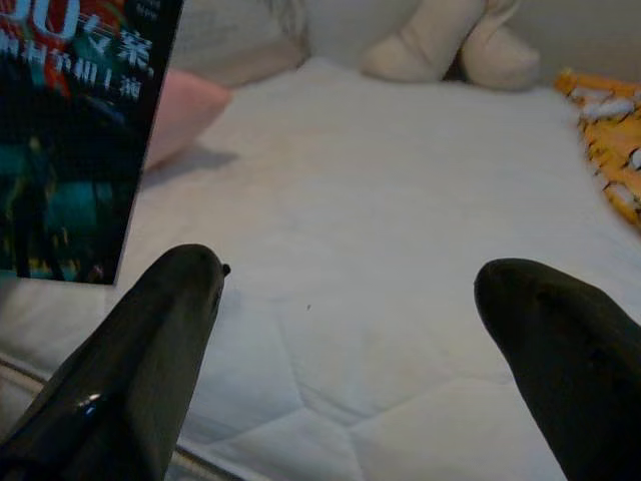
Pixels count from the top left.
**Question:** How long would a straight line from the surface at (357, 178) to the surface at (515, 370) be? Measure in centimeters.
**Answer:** 48.8 cm

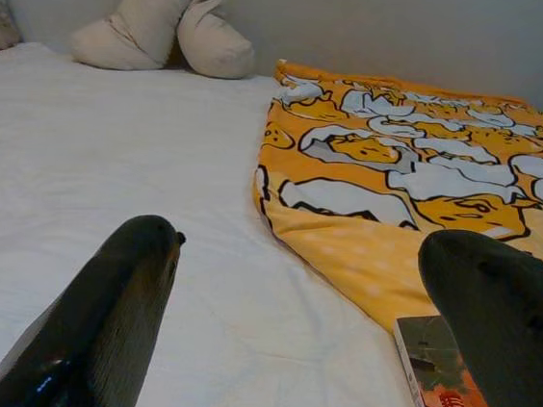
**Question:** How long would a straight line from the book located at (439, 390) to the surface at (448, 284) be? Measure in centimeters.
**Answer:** 16.5 cm

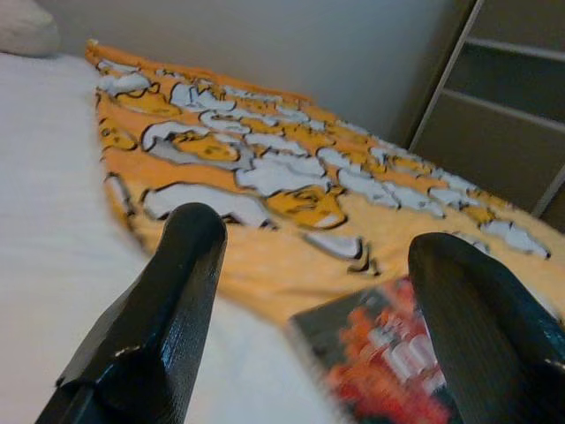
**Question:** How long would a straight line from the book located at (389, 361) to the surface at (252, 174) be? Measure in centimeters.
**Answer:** 34.5 cm

